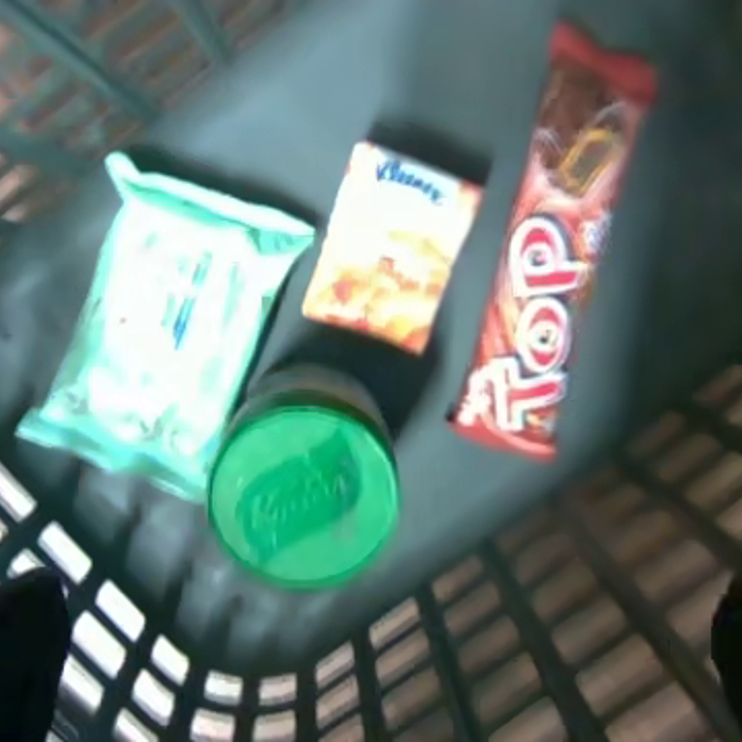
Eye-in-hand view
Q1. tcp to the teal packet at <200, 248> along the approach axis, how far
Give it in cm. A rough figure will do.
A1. 18

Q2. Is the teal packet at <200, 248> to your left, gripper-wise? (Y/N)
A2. Y

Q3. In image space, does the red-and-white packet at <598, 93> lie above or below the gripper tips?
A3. above

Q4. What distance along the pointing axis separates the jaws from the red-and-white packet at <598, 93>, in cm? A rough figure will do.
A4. 23

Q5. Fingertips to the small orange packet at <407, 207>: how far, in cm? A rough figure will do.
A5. 19

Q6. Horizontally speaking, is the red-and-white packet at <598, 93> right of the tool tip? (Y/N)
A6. Y

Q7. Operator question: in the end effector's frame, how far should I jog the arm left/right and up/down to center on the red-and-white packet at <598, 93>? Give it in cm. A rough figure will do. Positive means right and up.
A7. (9, 5)

